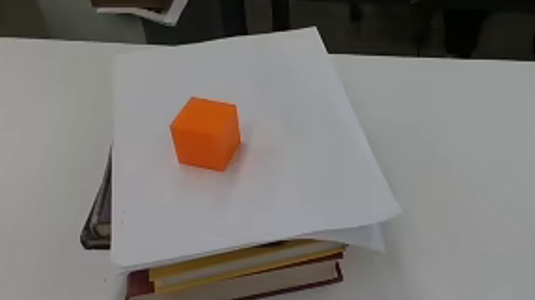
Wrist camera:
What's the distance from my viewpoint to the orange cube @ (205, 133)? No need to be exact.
43 centimeters.

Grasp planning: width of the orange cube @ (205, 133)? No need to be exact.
6 centimeters.

